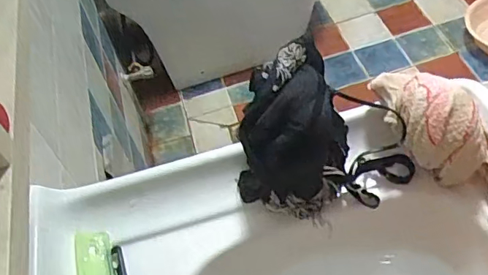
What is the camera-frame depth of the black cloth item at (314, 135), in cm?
46.2
